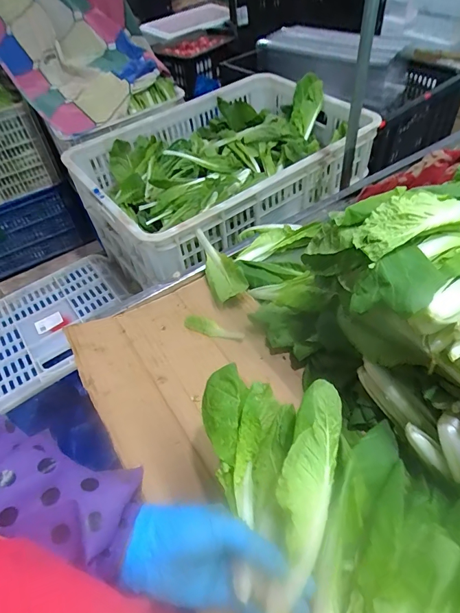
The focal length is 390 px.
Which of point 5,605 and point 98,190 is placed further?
point 98,190

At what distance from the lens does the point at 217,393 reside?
368 mm

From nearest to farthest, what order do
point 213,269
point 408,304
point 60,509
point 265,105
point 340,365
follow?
point 60,509
point 408,304
point 340,365
point 213,269
point 265,105

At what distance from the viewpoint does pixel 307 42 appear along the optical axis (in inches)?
45.52

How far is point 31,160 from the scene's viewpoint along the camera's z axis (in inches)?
52.81

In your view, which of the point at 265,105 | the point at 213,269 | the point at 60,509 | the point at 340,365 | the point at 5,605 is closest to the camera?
the point at 5,605

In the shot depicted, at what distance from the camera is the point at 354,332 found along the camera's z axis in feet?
1.502

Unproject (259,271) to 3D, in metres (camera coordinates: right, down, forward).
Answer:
(0.048, -0.057, 0.626)

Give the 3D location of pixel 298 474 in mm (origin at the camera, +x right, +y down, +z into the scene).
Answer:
(52, 128, 295)

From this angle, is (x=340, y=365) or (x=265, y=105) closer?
(x=340, y=365)

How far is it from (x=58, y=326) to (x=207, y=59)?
4.635 feet

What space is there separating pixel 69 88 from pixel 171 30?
0.887m

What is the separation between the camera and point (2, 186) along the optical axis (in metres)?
1.343

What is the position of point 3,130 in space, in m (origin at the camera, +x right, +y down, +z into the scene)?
(-0.702, -0.545, 1.201)

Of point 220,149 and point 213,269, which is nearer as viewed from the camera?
point 213,269

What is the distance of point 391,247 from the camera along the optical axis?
1.167ft

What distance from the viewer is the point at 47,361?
80.5 centimetres

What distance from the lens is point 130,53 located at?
111.8 cm

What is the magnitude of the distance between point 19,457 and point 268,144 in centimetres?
77.4

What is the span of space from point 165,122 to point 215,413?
0.802 m

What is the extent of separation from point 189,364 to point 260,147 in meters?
0.554

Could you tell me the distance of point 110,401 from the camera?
0.491 metres

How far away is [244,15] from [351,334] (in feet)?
5.225
